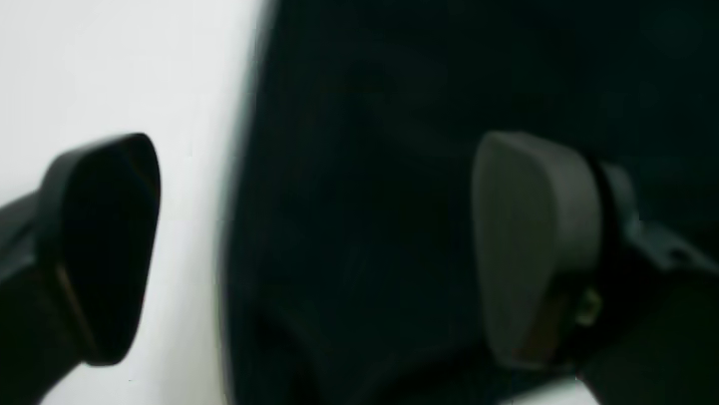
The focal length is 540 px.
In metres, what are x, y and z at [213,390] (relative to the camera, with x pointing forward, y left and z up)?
(0.228, 0.063, -0.080)

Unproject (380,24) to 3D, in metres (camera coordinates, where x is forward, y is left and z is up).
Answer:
(0.179, -0.007, 0.059)

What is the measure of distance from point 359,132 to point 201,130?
0.068 meters

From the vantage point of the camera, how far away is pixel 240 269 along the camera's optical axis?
19.9 centimetres

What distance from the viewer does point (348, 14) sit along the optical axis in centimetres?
17.9

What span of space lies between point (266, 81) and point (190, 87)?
3.5 centimetres

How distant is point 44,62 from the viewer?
0.209 m

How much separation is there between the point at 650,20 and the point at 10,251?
18.9 centimetres

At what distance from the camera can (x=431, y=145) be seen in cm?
18.3

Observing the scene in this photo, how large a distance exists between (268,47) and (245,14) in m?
0.019

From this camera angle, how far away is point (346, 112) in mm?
183

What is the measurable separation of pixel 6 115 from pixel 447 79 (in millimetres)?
176

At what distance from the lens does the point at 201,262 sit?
0.212m

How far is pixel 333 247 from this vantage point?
19.0 centimetres

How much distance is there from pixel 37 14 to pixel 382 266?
0.166 metres

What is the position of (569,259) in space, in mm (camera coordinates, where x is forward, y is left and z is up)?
(74, -28, -8)

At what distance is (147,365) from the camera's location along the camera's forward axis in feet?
0.748

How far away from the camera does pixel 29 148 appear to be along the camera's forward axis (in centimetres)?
21.5
